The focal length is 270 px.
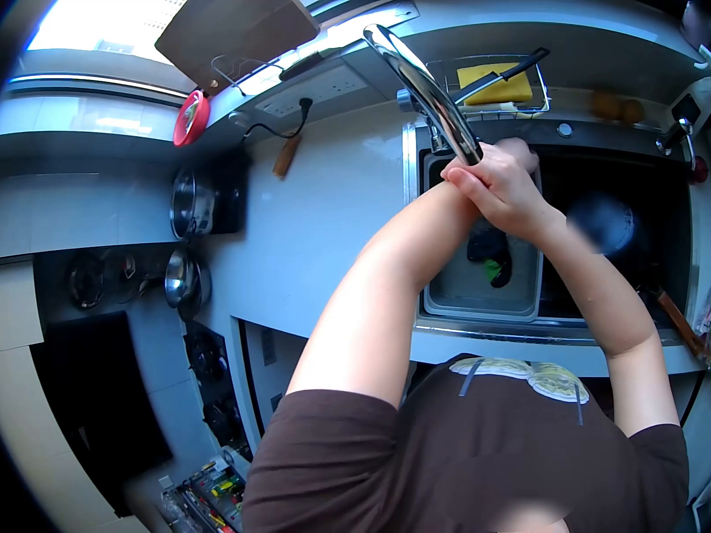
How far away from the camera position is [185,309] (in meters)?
0.991

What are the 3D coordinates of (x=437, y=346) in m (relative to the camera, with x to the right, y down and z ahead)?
(0.150, 0.148, 0.473)

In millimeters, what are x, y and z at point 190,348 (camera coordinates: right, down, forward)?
(-849, 405, 1159)

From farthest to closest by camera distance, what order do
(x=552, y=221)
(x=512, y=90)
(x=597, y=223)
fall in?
(x=597, y=223) → (x=512, y=90) → (x=552, y=221)

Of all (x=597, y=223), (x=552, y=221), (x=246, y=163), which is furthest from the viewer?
(x=246, y=163)

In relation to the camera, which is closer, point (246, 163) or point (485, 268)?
point (485, 268)

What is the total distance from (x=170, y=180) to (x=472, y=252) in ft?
3.482

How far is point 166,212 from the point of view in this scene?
85.2 centimetres

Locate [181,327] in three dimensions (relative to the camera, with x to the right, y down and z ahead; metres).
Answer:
(-0.973, 0.330, 1.270)

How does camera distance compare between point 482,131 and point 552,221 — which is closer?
point 552,221

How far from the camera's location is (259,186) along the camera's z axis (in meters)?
0.806

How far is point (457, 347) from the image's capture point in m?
0.462

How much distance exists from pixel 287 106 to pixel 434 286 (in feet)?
1.852

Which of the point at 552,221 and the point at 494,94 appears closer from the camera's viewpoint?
the point at 552,221

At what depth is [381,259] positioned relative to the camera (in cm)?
23.1

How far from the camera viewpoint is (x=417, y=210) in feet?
0.845

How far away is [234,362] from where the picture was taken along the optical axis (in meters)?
0.992

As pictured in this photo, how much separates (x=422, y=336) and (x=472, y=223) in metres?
0.306

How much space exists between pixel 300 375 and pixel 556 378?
24.7 cm

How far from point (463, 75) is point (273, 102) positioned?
1.392 ft

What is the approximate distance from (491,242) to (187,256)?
1023 mm

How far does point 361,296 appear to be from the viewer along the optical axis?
215mm

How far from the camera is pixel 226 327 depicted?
98.5 centimetres
